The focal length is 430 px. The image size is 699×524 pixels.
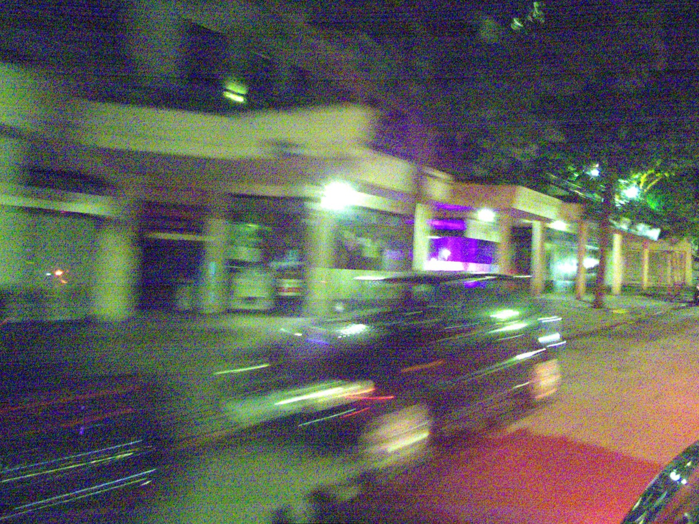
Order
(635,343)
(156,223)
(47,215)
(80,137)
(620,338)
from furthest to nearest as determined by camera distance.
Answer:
(156,223) > (620,338) > (635,343) > (47,215) > (80,137)

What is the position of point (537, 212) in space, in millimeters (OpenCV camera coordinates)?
(5521, -1415, 13146)

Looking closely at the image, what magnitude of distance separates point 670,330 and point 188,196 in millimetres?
11194

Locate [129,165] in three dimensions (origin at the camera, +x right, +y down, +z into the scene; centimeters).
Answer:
(-389, -165, 745)

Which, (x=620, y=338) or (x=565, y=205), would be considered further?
(x=565, y=205)

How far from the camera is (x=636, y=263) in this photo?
91.1 ft

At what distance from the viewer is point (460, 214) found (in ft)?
47.2

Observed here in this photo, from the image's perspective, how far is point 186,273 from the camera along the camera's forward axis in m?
15.9

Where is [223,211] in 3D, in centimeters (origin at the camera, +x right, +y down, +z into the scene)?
(-287, -110, 971)

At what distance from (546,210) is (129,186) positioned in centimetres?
1133

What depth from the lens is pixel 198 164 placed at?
7194 millimetres

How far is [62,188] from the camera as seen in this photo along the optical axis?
6640 millimetres

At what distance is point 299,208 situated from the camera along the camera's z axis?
9983 mm

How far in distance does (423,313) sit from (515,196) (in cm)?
765

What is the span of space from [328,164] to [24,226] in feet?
15.5

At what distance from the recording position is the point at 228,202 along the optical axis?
9.84 m

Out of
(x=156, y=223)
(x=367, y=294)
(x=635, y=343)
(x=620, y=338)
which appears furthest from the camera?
(x=156, y=223)

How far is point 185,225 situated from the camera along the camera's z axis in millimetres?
10945

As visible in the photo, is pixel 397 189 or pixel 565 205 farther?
pixel 565 205

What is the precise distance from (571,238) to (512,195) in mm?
9804

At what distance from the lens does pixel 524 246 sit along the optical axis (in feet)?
61.3

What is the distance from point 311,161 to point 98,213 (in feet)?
11.8

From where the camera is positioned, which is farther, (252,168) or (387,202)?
(387,202)
